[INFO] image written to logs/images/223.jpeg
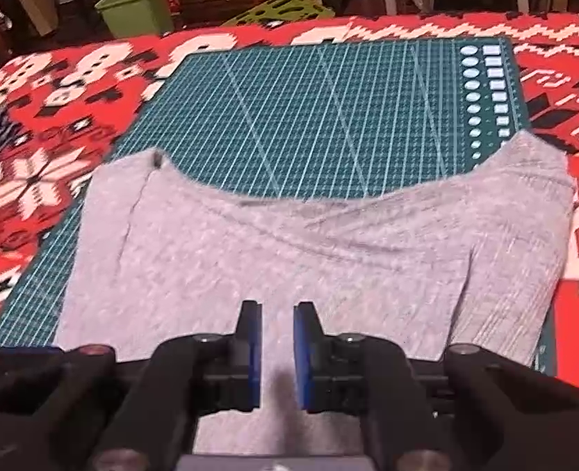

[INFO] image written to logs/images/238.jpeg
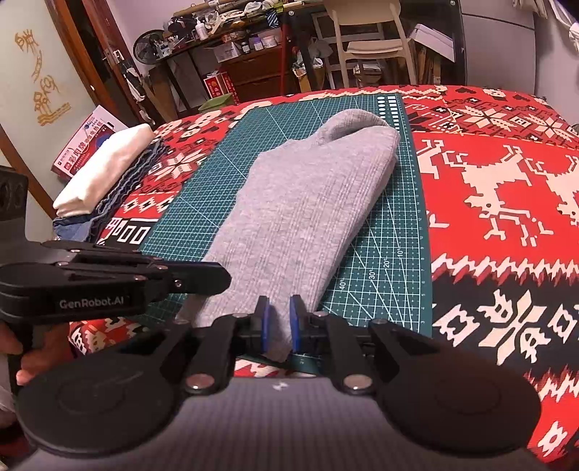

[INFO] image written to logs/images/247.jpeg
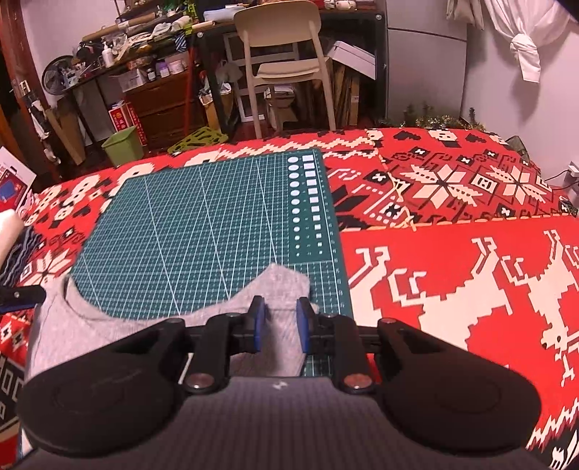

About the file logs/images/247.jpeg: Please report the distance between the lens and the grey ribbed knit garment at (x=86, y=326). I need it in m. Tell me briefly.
About 0.170 m.
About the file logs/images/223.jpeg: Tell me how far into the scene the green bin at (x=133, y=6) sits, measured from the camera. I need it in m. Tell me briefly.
It's about 1.621 m away.
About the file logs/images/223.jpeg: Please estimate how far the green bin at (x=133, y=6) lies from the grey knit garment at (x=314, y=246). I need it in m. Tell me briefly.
The distance is about 1.691 m.
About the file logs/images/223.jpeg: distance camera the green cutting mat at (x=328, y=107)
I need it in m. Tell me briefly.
Around 0.355 m.
